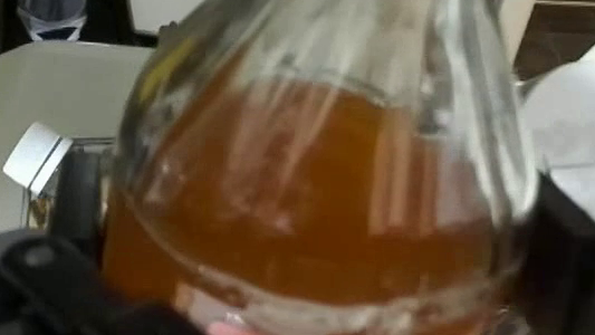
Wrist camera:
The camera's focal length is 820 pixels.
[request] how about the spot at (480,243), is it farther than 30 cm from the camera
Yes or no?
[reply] No.
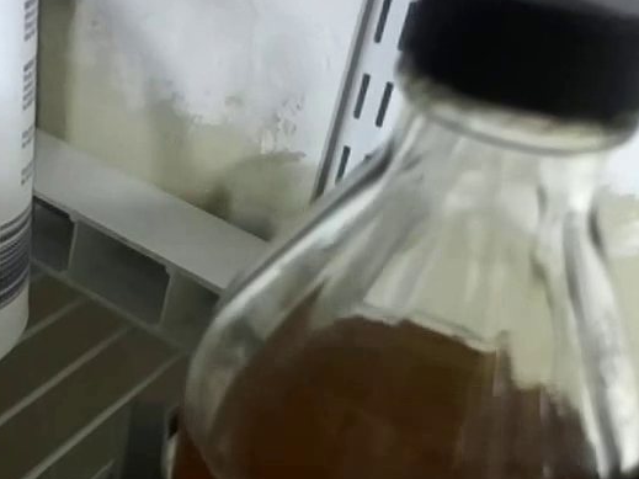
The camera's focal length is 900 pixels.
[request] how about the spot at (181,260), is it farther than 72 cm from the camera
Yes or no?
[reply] No.
